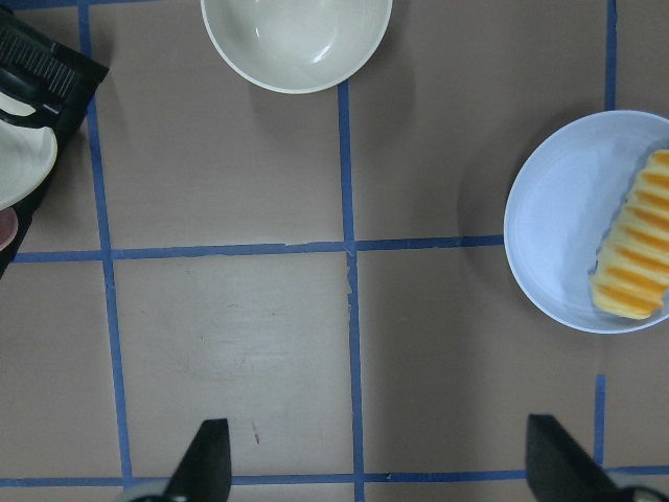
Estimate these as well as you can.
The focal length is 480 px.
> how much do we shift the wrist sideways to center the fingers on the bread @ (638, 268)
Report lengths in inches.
right by 9.7
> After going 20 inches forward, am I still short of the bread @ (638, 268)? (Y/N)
N
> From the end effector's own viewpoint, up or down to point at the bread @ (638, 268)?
up
